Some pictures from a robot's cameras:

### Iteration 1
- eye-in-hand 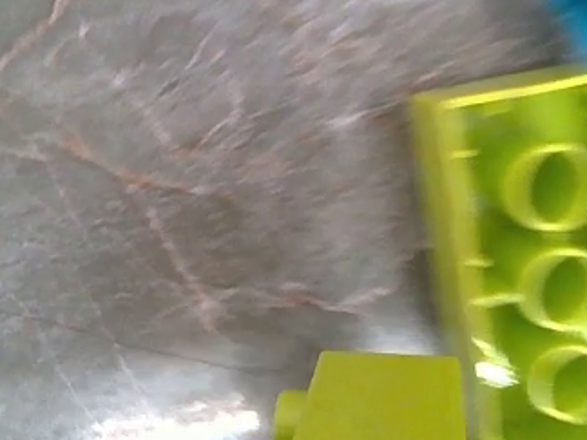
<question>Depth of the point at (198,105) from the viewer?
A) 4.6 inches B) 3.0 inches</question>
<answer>A</answer>
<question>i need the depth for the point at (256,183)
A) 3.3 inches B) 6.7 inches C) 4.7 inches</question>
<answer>C</answer>
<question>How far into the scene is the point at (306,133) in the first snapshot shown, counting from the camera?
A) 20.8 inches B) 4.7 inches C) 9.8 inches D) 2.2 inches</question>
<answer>B</answer>
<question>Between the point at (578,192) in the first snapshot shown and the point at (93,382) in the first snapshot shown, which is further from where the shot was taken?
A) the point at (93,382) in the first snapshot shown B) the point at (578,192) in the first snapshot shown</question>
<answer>A</answer>

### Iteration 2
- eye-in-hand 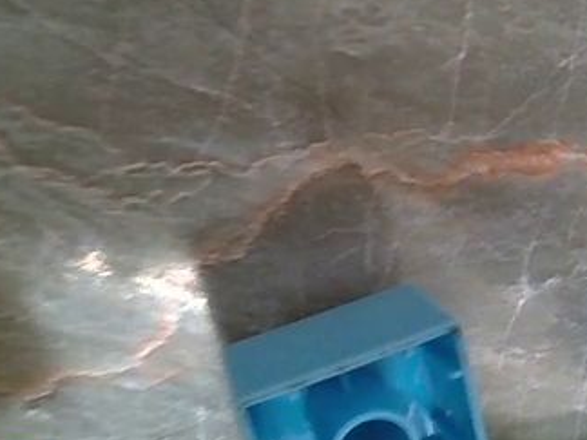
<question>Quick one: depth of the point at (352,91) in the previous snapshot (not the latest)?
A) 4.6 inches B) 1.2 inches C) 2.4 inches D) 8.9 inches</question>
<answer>A</answer>
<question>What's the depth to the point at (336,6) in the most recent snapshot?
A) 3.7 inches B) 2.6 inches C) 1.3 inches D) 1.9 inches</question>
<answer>A</answer>
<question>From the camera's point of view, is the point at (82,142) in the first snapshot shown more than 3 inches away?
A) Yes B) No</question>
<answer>A</answer>
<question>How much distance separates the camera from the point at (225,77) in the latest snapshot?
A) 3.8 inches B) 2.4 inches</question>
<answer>A</answer>
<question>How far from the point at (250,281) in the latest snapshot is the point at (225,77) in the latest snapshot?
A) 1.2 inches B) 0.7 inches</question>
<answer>A</answer>
